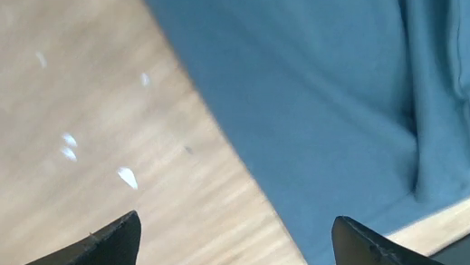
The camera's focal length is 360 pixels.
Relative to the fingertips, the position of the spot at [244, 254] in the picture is lower.
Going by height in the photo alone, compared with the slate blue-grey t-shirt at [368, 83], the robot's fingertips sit lower.
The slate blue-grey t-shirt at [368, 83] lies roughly 6 inches from the fingertips.
